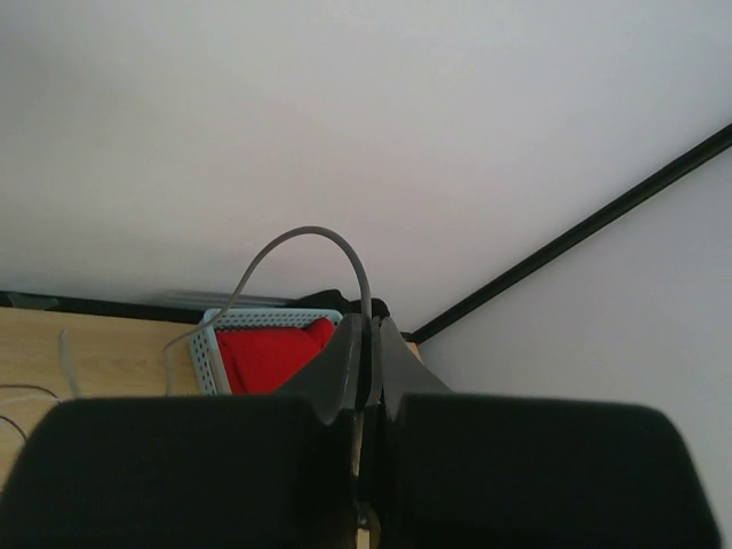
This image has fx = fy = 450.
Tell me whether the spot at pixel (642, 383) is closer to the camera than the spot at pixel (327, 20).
No
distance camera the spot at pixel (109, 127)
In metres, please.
0.435 metres
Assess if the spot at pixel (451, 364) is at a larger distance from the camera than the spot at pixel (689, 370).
Yes
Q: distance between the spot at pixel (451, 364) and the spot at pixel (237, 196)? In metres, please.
0.781 metres
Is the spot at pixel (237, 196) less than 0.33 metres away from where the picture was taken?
No
